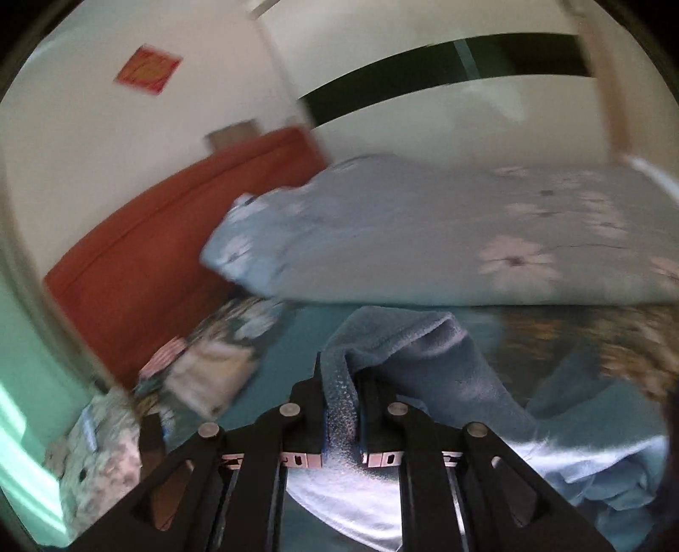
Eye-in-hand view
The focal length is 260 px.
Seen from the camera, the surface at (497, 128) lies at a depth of 43.5 inches.
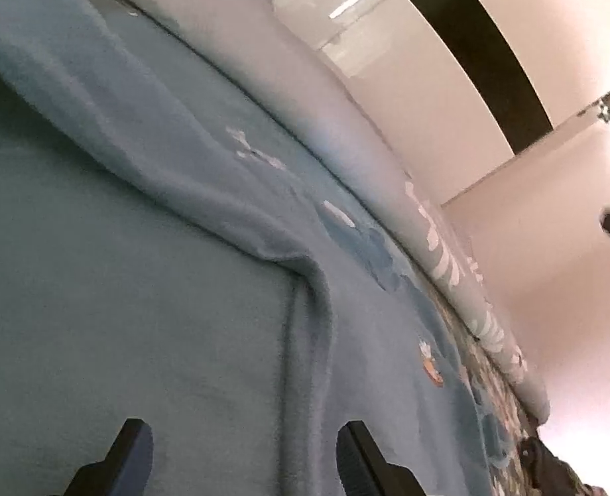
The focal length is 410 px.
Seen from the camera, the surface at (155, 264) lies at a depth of 7.6 inches.
